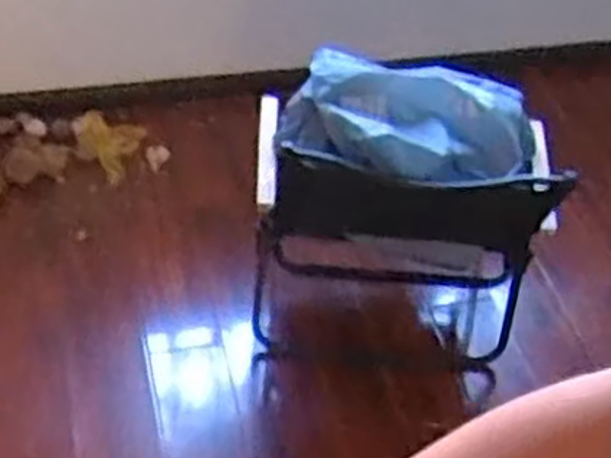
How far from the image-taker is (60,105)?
2.336 meters

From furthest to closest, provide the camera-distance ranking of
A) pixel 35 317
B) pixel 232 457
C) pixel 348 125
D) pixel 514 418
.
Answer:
pixel 35 317
pixel 232 457
pixel 348 125
pixel 514 418

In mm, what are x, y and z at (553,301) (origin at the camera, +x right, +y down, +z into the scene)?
(486, 142, 1882)

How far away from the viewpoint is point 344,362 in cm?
192.5

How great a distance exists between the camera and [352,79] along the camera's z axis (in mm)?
1606

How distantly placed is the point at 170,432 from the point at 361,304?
1.474ft

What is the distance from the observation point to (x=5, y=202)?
2.149 m

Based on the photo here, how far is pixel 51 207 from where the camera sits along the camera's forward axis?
7.120ft

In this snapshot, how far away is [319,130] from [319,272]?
1.027ft

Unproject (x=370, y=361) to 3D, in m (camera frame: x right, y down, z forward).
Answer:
(0.130, 0.265, 1.935)

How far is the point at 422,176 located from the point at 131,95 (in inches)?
42.65

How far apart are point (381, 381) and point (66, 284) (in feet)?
2.340

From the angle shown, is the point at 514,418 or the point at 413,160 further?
the point at 413,160

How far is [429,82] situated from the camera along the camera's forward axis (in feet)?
5.441

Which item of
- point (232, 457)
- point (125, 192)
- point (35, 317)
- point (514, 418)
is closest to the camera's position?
point (514, 418)

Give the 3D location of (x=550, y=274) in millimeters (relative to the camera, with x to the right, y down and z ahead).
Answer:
(514, 94, 2013)

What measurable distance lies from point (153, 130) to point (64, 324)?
592mm

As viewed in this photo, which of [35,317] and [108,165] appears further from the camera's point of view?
[108,165]

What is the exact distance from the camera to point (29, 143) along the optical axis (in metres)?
2.236

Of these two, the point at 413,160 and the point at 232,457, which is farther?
the point at 232,457

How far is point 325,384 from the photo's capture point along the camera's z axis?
6.165 ft

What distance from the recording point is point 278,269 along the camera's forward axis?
74.87 inches

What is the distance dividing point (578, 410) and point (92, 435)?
150.6 cm
